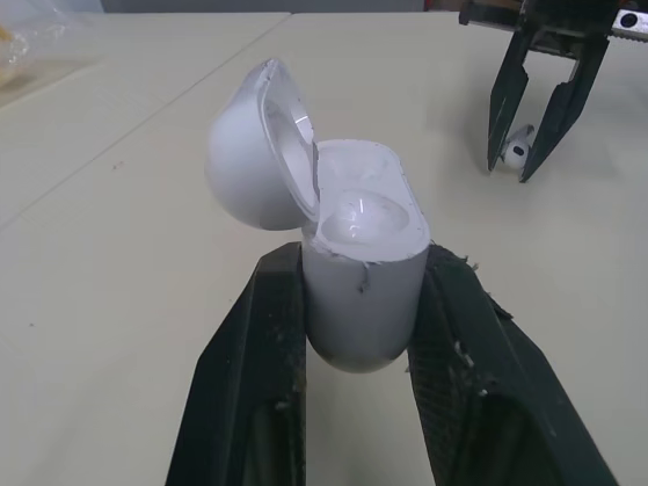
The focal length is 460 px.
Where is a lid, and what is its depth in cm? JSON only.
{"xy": [262, 152], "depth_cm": 7.0}
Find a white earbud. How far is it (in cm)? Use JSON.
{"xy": [515, 154], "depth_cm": 24.4}
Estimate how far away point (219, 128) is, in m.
0.07
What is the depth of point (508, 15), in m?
0.23
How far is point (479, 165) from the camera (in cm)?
25.7
